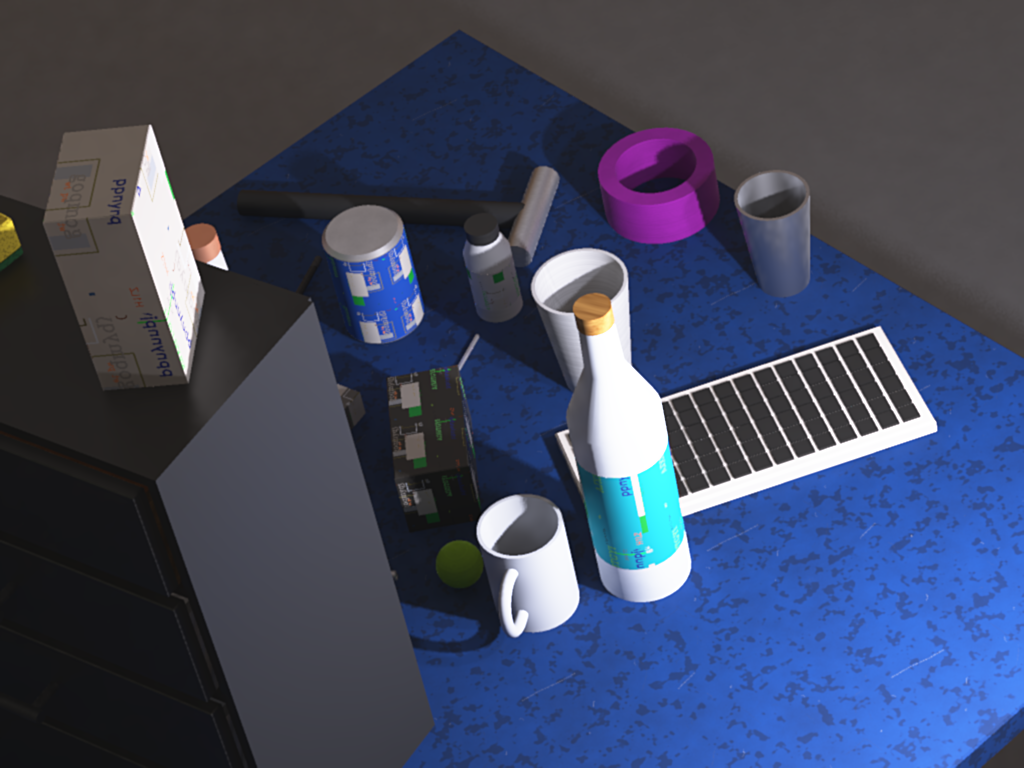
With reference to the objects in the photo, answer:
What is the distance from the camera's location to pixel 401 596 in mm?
2652

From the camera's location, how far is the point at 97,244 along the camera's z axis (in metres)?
2.094

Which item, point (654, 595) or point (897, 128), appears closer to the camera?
point (654, 595)

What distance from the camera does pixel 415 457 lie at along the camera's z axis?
8.755 ft

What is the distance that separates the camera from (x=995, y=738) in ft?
8.060

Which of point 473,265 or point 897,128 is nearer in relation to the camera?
point 473,265

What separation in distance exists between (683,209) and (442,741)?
1.990ft

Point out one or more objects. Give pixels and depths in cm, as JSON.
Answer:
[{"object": "box", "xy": [125, 257], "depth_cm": 210.1}]

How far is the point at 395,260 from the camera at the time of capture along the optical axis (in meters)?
2.816

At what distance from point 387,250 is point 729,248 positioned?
321 millimetres

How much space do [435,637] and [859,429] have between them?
0.401 metres

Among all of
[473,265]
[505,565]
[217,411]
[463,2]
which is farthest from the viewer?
[463,2]

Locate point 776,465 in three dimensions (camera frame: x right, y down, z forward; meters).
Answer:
(0.223, 0.069, 2.668)

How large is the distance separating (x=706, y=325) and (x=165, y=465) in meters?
0.811

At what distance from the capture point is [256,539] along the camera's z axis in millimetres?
2246

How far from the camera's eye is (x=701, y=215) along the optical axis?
290.5cm

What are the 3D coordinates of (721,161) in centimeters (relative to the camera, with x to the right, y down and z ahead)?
(27.4, -29.1, 414.1)

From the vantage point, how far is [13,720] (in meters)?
2.493
